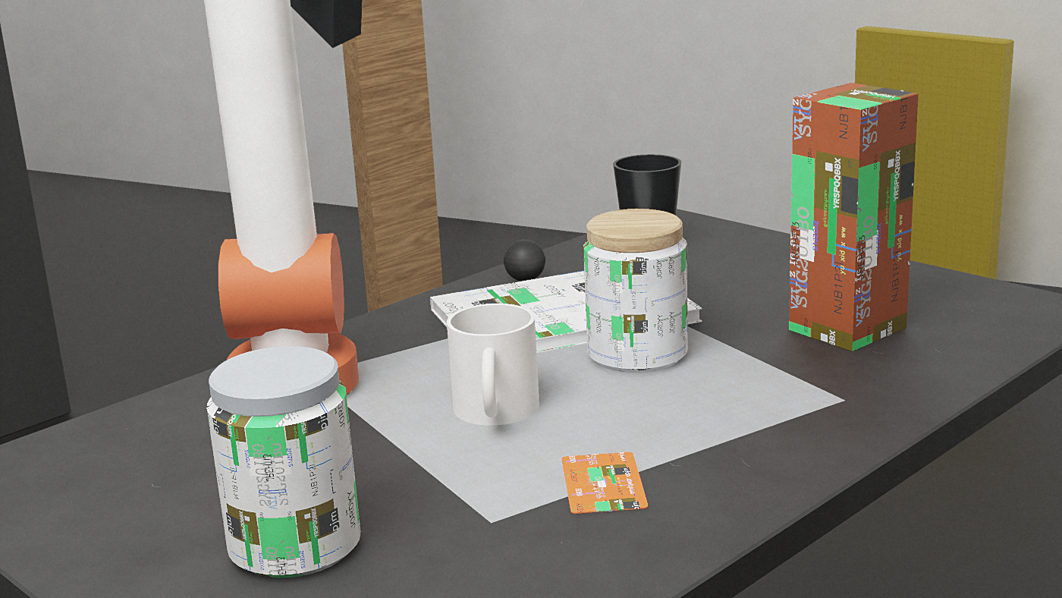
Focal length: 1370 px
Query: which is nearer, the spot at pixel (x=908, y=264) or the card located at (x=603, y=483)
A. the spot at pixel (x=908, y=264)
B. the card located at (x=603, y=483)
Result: B
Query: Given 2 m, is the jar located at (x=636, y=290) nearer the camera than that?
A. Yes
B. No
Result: A
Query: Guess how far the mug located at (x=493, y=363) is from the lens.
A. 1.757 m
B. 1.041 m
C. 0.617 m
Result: B
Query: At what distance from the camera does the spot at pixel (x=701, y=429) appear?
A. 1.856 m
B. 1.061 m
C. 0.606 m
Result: B
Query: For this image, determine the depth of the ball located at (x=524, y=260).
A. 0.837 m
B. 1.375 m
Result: B
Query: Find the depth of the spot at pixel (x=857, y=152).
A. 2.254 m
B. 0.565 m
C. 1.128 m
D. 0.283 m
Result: C
